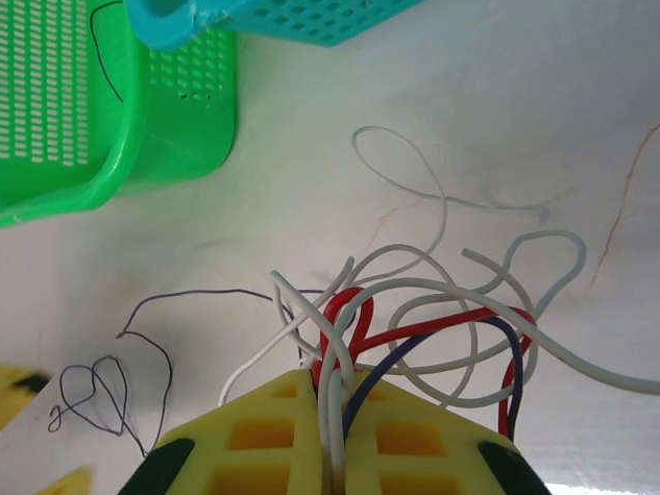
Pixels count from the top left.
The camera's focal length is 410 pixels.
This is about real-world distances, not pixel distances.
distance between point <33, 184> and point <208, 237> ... 18 cm
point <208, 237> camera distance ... 31 cm
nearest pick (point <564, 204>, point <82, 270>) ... point <564, 204>
